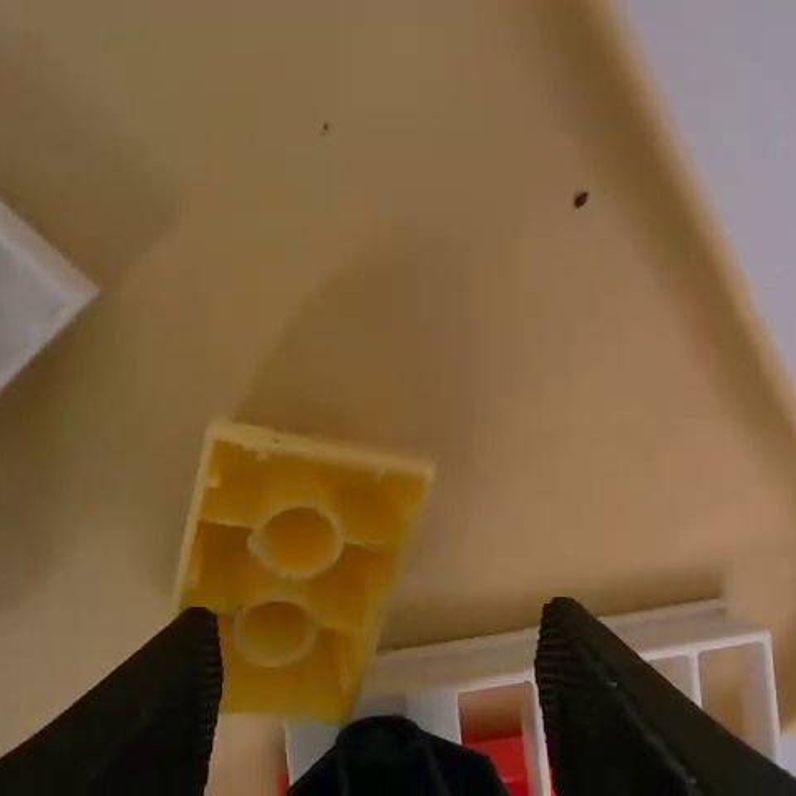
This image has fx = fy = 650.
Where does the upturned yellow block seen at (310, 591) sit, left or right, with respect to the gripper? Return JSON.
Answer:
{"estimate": "left"}
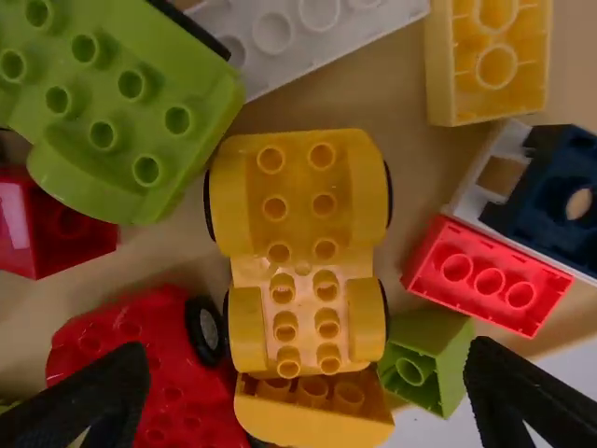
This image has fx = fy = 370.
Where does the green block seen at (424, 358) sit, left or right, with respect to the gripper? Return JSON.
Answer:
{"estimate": "right"}
